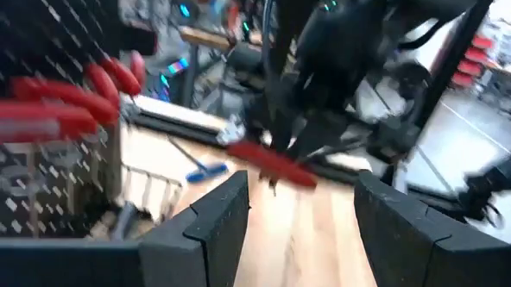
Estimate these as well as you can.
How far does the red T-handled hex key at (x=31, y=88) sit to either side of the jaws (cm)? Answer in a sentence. For the fingers to line up with the red T-handled hex key at (x=31, y=88), the hand should shift 19.6 cm left.
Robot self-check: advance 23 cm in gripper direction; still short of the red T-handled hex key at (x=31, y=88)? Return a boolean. False
